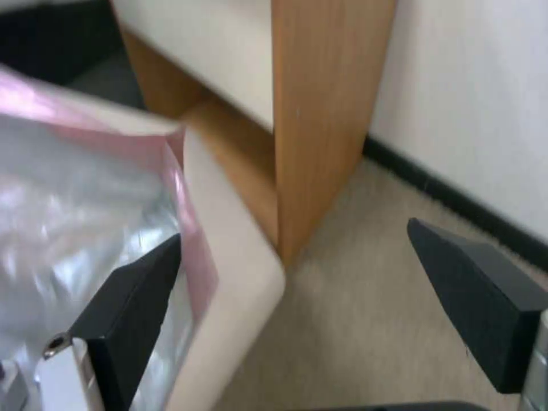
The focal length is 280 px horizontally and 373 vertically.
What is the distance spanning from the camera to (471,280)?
89mm

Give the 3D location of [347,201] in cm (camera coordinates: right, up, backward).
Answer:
(16.5, 0.7, -64.7)

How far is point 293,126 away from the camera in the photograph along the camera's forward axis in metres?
0.359

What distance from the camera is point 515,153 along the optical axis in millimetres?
479

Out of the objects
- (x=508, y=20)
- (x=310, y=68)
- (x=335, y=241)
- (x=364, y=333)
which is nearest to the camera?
(x=310, y=68)

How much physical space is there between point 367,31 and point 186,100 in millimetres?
436

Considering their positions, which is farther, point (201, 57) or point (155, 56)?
point (155, 56)

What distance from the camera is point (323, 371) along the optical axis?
0.485 meters

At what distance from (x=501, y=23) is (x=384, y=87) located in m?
0.203

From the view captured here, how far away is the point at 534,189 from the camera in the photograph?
19.20 inches

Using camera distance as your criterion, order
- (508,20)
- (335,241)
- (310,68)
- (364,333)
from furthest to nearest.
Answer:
(335,241)
(364,333)
(508,20)
(310,68)

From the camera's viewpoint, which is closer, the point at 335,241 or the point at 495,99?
the point at 495,99

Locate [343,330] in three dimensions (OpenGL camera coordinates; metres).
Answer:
(0.126, -0.176, -0.516)

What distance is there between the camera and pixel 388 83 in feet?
1.855

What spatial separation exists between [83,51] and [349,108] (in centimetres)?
50.5

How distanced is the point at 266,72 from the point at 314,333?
14.42 inches

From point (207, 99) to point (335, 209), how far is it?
0.390m

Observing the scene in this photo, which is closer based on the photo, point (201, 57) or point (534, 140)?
point (201, 57)

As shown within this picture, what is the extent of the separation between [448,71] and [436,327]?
34.8 centimetres

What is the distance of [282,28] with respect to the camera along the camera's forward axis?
26.4cm

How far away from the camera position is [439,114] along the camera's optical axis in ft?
1.732

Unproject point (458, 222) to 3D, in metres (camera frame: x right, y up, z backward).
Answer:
(0.398, -0.029, -0.606)

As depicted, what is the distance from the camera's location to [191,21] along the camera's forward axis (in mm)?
335
